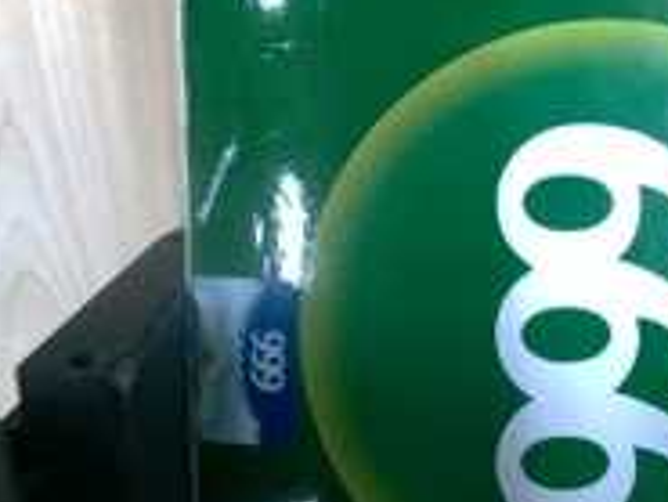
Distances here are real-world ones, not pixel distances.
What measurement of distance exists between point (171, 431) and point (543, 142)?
44 mm

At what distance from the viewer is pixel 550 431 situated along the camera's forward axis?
7.4 cm

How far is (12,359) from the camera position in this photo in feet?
0.85

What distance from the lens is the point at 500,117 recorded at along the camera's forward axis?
0.07 m

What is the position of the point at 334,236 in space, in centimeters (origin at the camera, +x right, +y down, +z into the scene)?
(0.0, -0.1, 7.6)

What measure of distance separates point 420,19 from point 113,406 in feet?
0.14

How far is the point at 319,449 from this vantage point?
7.9cm

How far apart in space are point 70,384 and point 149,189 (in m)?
0.19

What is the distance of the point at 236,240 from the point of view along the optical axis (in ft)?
0.26

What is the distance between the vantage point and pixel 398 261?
7.5 centimetres

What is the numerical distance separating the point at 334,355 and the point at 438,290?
12mm

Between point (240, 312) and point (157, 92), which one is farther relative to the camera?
point (157, 92)

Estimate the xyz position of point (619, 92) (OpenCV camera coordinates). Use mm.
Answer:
(26, -15, 69)

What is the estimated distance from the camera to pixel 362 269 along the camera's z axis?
0.08 meters

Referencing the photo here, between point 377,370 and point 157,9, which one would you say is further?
point 157,9

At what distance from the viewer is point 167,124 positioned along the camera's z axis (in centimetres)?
24.9

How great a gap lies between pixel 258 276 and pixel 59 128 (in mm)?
191

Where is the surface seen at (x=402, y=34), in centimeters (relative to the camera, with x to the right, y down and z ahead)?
(0.6, -2.0, 7.2)

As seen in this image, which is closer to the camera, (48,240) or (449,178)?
(449,178)

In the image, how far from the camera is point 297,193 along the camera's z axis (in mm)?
76
